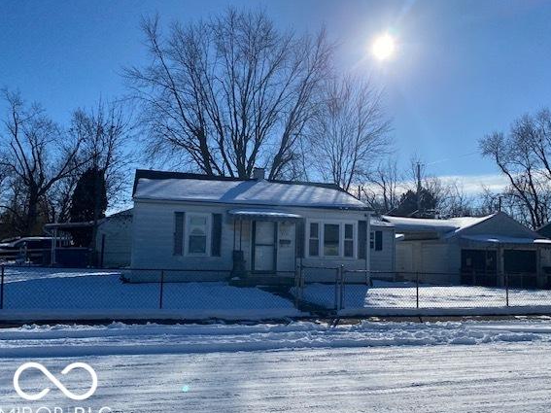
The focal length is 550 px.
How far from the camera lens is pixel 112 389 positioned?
6784 millimetres

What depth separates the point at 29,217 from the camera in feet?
165

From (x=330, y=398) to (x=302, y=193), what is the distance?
17.0 meters

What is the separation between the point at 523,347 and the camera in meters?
10.7

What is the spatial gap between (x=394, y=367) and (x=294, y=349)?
2.09 metres

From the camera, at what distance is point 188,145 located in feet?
129

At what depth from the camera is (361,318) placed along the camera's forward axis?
14092 mm

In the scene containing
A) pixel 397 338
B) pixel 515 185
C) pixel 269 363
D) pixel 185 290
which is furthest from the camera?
pixel 515 185

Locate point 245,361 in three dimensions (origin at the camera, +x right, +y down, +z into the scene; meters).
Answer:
(-0.48, 2.47, 8.64)

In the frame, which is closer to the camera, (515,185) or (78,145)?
(78,145)

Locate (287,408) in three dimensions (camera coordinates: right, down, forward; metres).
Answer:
(0.13, 2.28, 6.13)

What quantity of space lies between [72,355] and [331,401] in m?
4.61

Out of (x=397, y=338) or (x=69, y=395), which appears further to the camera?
(x=397, y=338)

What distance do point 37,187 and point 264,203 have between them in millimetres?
37587

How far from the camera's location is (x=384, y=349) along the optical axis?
10105 millimetres

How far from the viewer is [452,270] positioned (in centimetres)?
2920

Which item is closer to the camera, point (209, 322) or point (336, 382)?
point (336, 382)

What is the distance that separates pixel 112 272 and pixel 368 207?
1269 centimetres

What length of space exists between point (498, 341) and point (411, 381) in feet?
15.6

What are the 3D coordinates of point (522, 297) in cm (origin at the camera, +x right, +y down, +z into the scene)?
(931, 345, 2051)

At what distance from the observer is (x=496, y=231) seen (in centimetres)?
3083

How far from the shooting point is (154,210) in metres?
19.3

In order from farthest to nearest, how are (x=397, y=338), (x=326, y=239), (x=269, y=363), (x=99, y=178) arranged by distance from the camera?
(x=99, y=178)
(x=326, y=239)
(x=397, y=338)
(x=269, y=363)
